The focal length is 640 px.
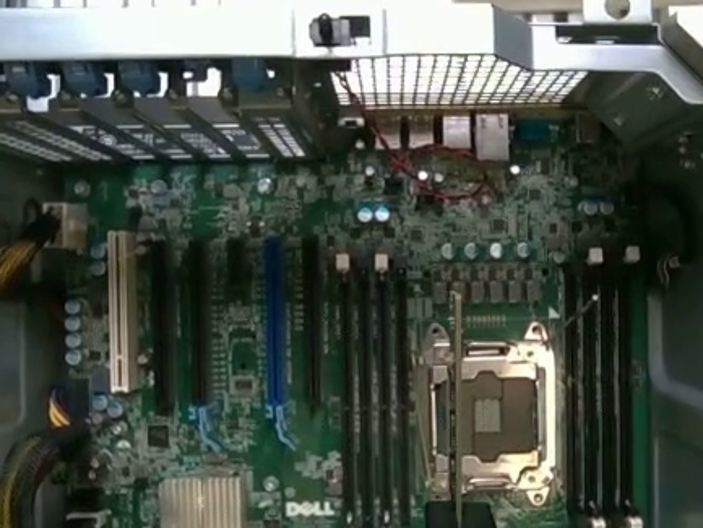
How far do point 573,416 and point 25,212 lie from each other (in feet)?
1.028

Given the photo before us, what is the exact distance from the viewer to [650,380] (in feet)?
1.132

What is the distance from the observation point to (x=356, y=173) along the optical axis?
1.188 feet

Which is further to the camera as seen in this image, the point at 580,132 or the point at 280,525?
the point at 280,525

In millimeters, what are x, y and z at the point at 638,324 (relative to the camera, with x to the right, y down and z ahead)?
(163, 34, 348)

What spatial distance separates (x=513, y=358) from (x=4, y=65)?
0.273m

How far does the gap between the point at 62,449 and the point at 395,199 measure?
0.675 feet

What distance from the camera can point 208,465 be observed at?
360mm

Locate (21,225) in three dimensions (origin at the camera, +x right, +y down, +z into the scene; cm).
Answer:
(-16.9, -2.0, 34.4)

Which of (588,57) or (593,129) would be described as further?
(593,129)

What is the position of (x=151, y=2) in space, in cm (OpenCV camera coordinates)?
(-11.4, -15.1, 38.4)

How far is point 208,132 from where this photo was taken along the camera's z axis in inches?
11.72

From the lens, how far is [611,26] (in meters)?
0.220

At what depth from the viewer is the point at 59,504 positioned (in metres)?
0.354

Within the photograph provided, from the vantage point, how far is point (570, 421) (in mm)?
346

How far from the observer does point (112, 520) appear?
36.2 centimetres

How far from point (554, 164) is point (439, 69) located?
12.1 centimetres

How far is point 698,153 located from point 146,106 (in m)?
0.241

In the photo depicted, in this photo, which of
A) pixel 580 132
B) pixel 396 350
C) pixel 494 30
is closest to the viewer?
pixel 494 30

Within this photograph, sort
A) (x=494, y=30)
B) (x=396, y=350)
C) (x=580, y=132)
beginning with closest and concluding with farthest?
1. (x=494, y=30)
2. (x=580, y=132)
3. (x=396, y=350)

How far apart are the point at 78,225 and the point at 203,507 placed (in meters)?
0.168

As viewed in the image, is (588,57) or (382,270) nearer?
(588,57)

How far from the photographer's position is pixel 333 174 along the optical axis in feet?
1.190
